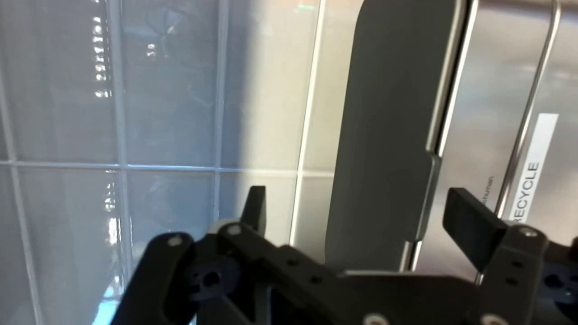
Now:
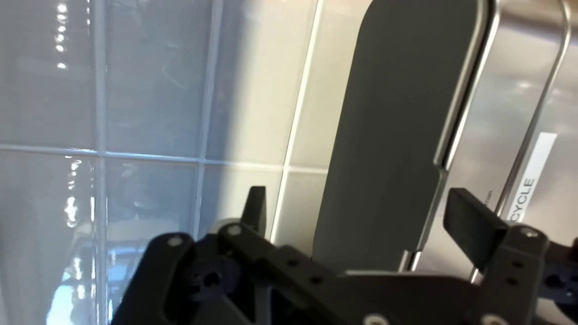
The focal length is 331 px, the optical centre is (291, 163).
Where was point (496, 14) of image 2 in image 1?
[475, 1]
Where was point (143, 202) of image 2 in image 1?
[164, 212]
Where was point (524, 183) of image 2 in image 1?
[527, 167]
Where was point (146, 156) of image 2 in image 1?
[164, 167]
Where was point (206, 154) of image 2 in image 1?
[220, 162]
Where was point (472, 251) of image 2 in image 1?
on the gripper
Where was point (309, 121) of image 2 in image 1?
[321, 125]
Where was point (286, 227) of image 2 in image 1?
[303, 232]
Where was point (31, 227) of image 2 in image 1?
[63, 239]
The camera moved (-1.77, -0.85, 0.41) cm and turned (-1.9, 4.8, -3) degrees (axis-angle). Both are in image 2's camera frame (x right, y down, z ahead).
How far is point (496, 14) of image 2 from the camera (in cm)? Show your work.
Same point in image 1: (475, 1)
Lens distortion: small
With the camera's turn undone = (475, 1) rotated by (1.9, -4.8, 3) degrees = (451, 3)
Disparity in x = 451 − 496 = -45 px
Pixels from centre = 451 − 291 = 160 px
Depth = (focal length × move right − pixels from centre × move ahead) / disparity = (331 × (-1.77) − 160 × 0.41) / (-45) = (-585.87 − 65.6) / (-45) = -651.47 / (-45) = 14.5 cm
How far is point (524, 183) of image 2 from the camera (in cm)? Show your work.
Same point in image 1: (527, 167)
Lens distortion: small
With the camera's turn undone = (527, 167) rotated by (1.9, -4.8, 3) degrees = (487, 167)
Disparity in x = 487 − 524 = -37 px
Pixels from centre = 487 − 291 = 196 px
Depth = (focal length × move right − pixels from centre × move ahead) / disparity = (331 × (-1.77) − 196 × 0.41) / (-37) = (-585.87 − 80.36) / (-37) = -666.23 / (-37) = 18.0 cm
